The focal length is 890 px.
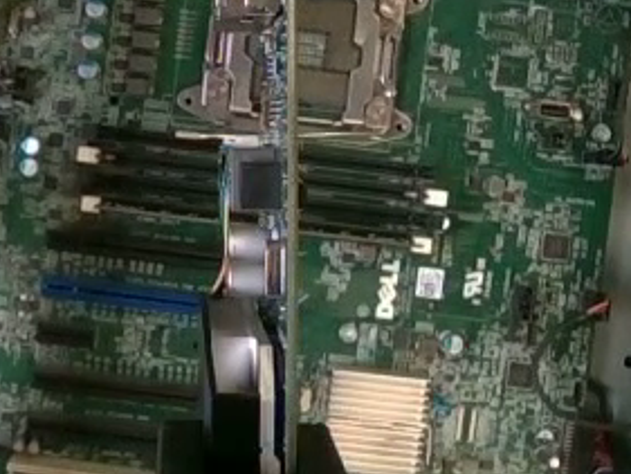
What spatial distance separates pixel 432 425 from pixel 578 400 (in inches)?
2.56

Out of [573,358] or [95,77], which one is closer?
[95,77]

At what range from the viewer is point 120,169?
0.373 metres

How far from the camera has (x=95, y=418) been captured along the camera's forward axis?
0.385 metres

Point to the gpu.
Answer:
(250, 270)

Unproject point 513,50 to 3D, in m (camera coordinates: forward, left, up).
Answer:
(0.397, -0.085, 0.082)

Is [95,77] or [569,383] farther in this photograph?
[569,383]

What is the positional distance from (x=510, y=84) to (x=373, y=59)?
6.2 centimetres

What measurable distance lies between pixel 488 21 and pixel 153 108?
15.0cm

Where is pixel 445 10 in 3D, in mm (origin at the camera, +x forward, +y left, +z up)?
(391, -55, 99)

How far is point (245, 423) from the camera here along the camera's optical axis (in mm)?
149

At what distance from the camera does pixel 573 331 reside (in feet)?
1.352

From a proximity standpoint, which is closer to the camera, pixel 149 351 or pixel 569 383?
pixel 149 351

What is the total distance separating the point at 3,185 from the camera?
372 mm

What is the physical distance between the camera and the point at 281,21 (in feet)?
0.528

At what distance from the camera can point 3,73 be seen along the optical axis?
365 mm

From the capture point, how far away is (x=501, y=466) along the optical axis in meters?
0.412

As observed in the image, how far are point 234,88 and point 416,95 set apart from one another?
80 millimetres
